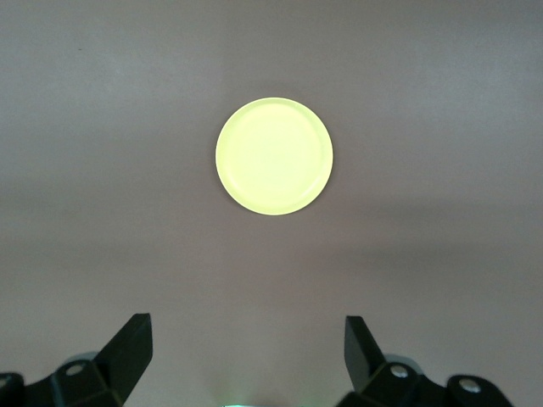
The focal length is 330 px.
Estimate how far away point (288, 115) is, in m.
0.517
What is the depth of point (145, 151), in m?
0.538
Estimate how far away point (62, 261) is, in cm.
58.0
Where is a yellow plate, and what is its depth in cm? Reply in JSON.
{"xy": [274, 154], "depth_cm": 53.2}
